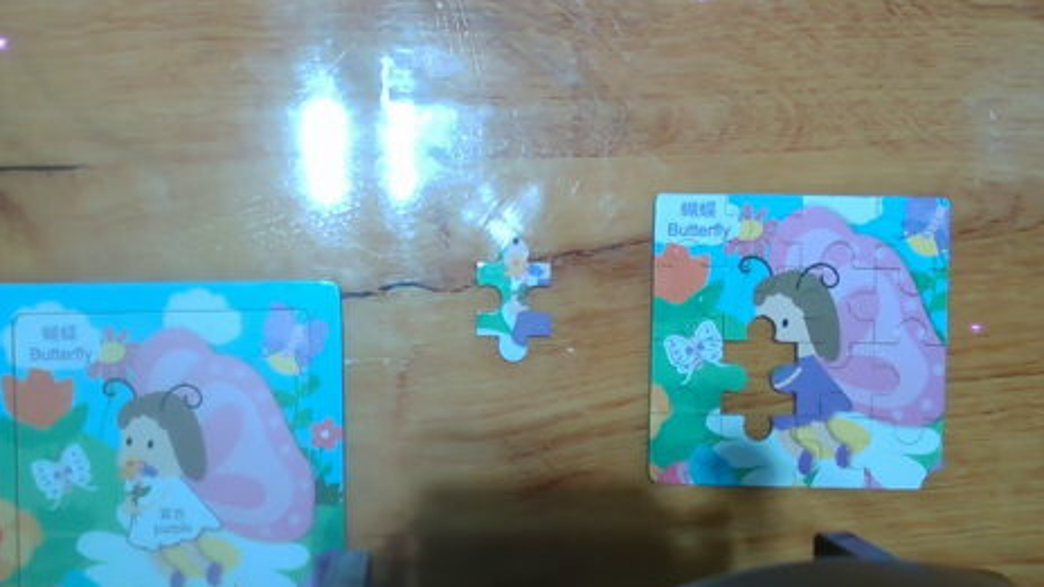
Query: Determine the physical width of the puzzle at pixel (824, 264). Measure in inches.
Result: Roughly 4.7 inches.
